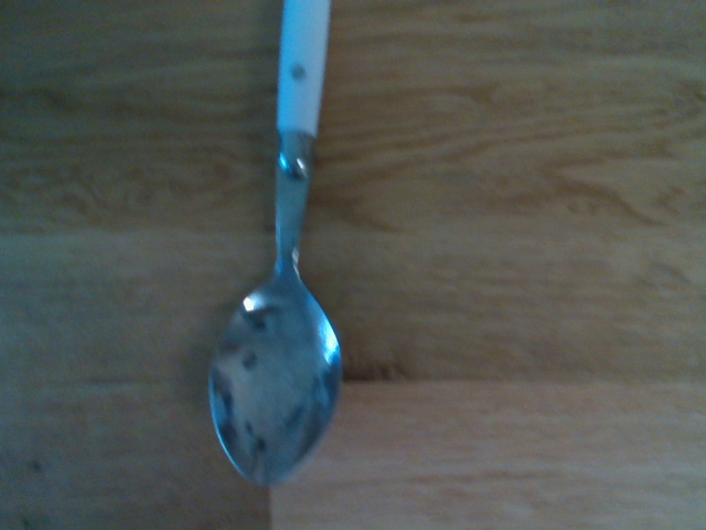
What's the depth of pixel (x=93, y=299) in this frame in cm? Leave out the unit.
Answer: 24.9
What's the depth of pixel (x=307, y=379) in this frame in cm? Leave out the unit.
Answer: 23.7
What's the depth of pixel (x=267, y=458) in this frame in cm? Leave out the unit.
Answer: 23.7
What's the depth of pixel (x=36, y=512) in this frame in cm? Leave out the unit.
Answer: 24.9
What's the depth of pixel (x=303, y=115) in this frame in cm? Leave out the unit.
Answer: 23.9
